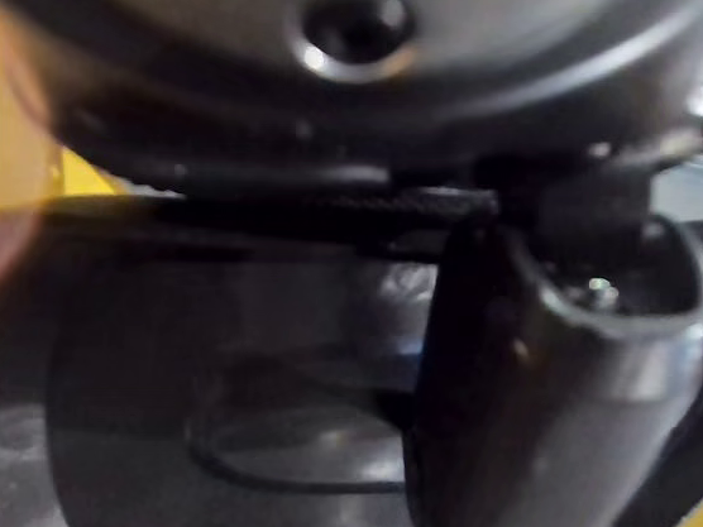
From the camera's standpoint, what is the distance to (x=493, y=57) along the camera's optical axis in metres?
0.040

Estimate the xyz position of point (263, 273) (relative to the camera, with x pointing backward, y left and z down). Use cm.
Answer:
(-7.3, 1.7, 0.2)

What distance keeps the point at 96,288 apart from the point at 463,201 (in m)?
0.070

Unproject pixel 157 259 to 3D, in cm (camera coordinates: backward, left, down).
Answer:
(-7.3, 3.7, -0.1)

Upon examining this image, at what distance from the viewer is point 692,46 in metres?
0.041

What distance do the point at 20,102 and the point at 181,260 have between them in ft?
0.302

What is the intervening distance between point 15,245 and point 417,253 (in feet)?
0.246

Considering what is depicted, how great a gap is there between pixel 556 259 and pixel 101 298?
8.0 centimetres

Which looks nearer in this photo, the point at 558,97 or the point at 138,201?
the point at 558,97

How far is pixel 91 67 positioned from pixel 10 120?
120 millimetres

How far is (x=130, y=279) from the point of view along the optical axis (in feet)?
0.242

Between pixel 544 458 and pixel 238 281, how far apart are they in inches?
2.28

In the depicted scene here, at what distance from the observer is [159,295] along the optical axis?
2.93 inches

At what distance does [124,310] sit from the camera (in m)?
0.075

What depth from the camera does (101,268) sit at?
0.241 ft

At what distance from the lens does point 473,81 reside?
0.135 ft

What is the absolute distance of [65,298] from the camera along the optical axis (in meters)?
0.075

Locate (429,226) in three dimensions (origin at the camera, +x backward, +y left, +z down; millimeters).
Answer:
(-69, -14, -6)

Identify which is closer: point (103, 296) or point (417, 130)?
point (417, 130)

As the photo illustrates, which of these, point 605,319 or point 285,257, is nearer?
point 605,319

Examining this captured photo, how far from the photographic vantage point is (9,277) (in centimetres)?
7.2
